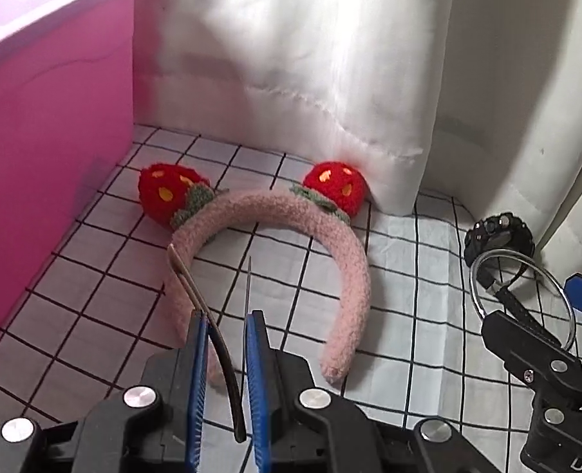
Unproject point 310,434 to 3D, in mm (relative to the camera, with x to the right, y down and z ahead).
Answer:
(5, 41, 74)

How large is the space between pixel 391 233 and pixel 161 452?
31.0 cm

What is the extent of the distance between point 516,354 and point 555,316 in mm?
254

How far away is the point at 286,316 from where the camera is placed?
0.912ft

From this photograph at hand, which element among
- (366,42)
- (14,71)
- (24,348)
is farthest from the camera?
(366,42)

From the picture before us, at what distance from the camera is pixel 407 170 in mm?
323

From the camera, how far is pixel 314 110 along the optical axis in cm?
36.3

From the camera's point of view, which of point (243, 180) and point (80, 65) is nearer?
point (80, 65)

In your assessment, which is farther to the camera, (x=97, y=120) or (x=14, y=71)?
(x=97, y=120)

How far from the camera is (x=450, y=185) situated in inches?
15.56

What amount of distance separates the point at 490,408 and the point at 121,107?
39.4 cm

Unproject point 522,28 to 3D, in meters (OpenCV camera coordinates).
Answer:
(0.200, -0.166, 0.254)

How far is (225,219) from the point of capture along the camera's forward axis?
0.30 meters

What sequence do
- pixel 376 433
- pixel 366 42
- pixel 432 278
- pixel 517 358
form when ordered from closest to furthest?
pixel 376 433
pixel 517 358
pixel 366 42
pixel 432 278

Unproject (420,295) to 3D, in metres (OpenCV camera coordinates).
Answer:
(0.106, 0.048, 0.308)

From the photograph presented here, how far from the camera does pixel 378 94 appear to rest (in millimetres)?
283

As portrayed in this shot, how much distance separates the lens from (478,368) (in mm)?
272

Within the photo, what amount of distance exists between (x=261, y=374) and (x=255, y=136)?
33.8 cm

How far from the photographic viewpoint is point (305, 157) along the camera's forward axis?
15.89 inches

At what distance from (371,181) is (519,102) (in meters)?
0.16

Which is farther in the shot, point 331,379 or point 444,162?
point 444,162

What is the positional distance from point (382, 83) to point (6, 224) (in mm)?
278

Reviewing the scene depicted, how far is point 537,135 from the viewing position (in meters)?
0.28
